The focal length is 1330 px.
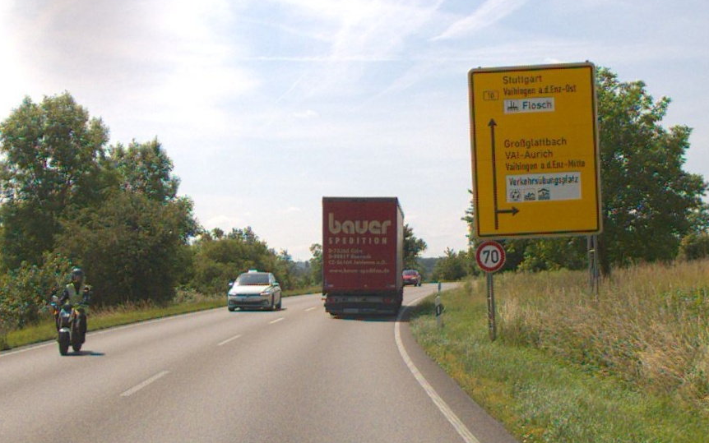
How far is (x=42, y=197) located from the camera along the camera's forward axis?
221 ft

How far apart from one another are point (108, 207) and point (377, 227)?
20.9m

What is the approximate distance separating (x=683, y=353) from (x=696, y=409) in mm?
2984

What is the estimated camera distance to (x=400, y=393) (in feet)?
56.2

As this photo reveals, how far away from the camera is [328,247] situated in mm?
44347

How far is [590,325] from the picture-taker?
2041cm

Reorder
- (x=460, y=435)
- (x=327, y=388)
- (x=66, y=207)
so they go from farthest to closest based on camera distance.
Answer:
(x=66, y=207) → (x=327, y=388) → (x=460, y=435)

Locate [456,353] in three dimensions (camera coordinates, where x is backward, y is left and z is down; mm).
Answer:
(-24567, -1877, 2328)

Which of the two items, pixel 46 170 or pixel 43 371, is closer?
pixel 43 371

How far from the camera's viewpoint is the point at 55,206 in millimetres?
65785

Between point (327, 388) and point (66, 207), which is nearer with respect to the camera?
point (327, 388)

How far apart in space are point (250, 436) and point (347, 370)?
8.60 meters

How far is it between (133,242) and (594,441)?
162 ft

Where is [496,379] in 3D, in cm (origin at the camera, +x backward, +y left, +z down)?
(-1862, -199, 211)

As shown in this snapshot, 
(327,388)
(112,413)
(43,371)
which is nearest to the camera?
(112,413)

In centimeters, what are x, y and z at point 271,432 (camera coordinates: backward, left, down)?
(-1281, 80, 195)

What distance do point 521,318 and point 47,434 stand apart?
16.6 metres

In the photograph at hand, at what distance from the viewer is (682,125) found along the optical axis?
60.8m

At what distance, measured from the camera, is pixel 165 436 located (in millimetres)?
12274

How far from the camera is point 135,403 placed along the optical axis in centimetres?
1543

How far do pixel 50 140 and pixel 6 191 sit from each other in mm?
4515

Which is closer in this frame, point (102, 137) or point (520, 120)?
point (520, 120)

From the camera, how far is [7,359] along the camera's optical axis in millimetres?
23523
